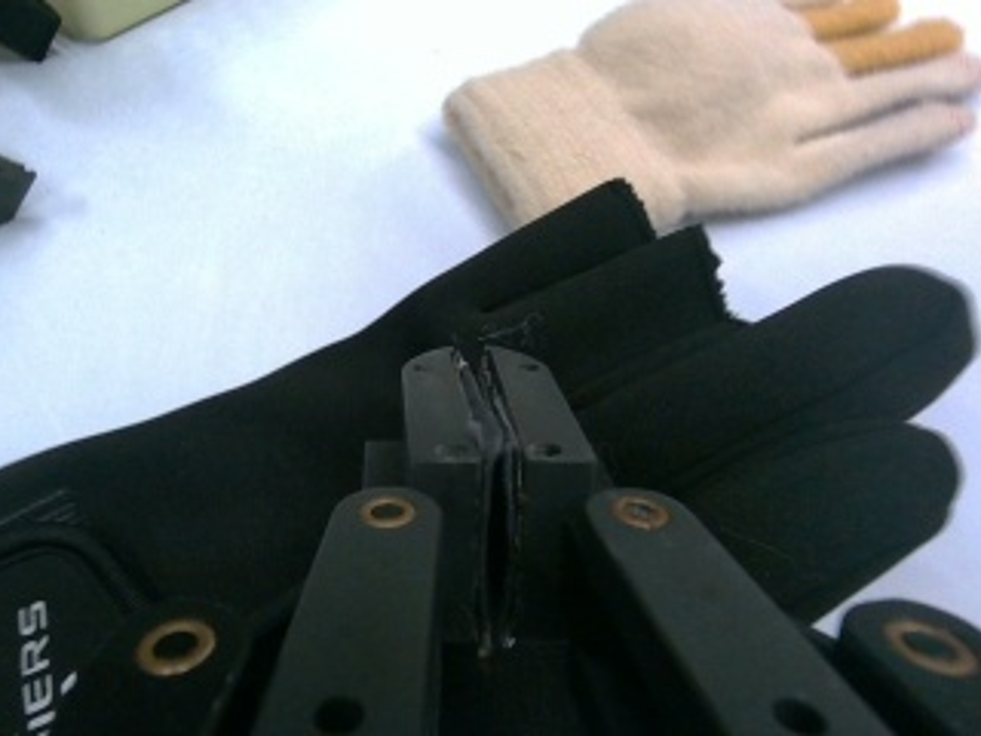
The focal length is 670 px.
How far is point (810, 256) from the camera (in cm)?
20.6
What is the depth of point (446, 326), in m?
0.162
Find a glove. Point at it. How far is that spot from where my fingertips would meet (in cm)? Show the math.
Where the fingertips would meet: pixel (465, 406), depth: about 11.2 cm
Glove: pixel (700, 102), depth: about 21.3 cm
Ahead = object depth - fingertip depth = 21.3 - 11.2 = 10.1 cm
Right of the fingertips: about 8.3 cm
Down from the fingertips: about -9.1 cm
Total distance = sqrt(ahead^2 + right^2 + down^2) = sqrt(10.1^2 + 8.3^2 + (-9.1)^2) = 15.9 cm
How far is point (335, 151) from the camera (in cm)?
23.4
